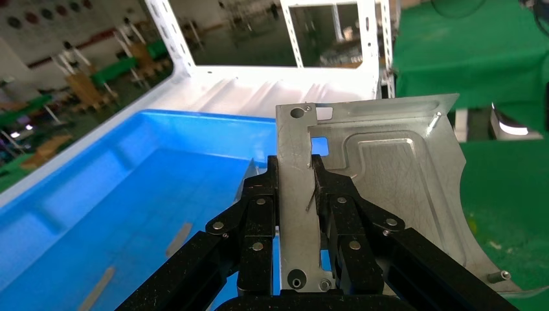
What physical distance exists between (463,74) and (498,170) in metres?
0.71

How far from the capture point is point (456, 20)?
157.4 centimetres

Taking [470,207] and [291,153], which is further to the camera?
[470,207]

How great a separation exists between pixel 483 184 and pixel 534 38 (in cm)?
97.4

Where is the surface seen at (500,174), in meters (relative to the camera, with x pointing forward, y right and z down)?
(0.630, 0.508, 0.035)

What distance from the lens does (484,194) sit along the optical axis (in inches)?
23.55

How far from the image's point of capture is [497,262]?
0.48 m

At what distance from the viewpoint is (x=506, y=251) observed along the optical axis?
0.49 metres

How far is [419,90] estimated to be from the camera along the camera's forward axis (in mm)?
1259

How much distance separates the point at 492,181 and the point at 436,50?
934 mm

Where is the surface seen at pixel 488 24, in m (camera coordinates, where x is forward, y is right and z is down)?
(1.403, 1.073, -0.678)

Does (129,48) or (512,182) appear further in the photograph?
(129,48)

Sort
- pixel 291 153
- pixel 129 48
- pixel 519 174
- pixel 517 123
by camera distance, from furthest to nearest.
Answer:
pixel 129 48 → pixel 517 123 → pixel 519 174 → pixel 291 153

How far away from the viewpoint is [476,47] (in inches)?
48.16

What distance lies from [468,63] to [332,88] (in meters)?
0.94

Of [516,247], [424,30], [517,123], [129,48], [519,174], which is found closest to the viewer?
[516,247]

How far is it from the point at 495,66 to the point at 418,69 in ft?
0.93

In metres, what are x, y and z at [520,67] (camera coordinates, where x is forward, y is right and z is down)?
(1.106, 0.973, -0.362)

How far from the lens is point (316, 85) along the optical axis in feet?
1.90

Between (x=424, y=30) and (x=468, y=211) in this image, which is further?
(x=424, y=30)

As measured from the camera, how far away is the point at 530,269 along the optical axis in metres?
0.46

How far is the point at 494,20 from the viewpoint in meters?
1.43

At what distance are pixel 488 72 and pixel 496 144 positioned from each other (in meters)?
0.63
